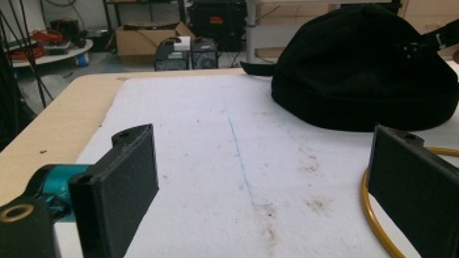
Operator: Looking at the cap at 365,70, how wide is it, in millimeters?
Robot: 181 mm
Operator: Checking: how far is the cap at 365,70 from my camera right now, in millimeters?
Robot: 281 mm
